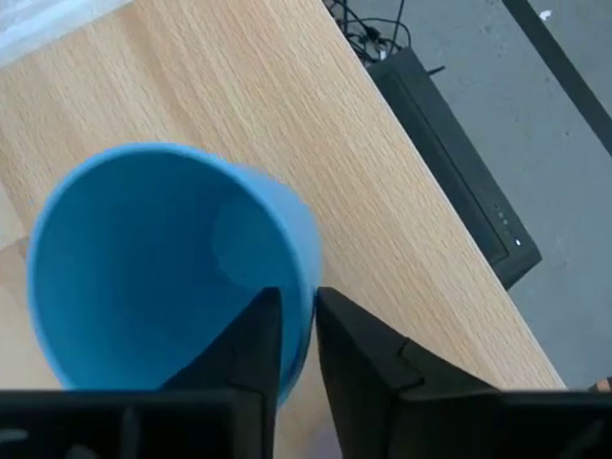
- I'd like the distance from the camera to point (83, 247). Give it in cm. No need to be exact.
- Roughly 11 cm.
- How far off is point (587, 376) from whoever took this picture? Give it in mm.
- Point (587, 376) sits about 1213 mm away.
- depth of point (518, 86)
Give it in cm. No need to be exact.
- Roughly 132 cm.
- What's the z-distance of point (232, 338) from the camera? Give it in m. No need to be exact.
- Maybe 0.07 m.
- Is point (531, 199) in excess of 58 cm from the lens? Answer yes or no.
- Yes.
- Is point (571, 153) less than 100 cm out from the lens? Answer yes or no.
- No.
